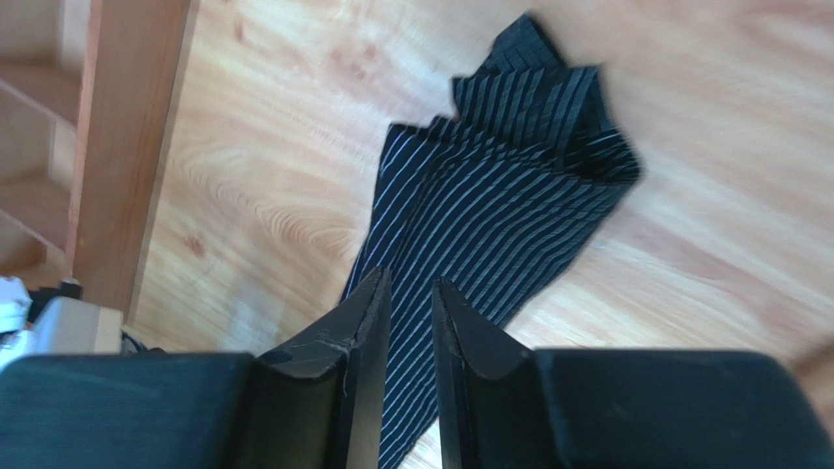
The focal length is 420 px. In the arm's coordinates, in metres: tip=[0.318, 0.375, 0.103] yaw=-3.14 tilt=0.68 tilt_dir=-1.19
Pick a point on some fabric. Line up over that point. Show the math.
Fabric: pixel (505, 180)
Spot straight below the gripper: (454, 228)
Offset right in the image ≈ 0.025 m
Offset up in the image ≈ 0.027 m
Image right, in the arm's axes = (cos(yaw), sin(yaw)) = (cos(-3.14), sin(-3.14)) = (-1.000, -0.002)
Image up, in the arm's axes = (-sin(yaw), cos(yaw)) = (0.002, -1.000)
Move = offset right · image right + offset up · image up = 0.025 · (-1.000, -0.002) + 0.027 · (0.002, -1.000) = (-0.025, -0.027) m
New position = tip + move = (0.318, 0.375) + (-0.025, -0.027) = (0.293, 0.348) m
Distance to move = √((-0.025)² + (-0.027)²) = 0.037 m
Already lined up (within 0.02 m)? 0.037 ≥ 0.02, so no
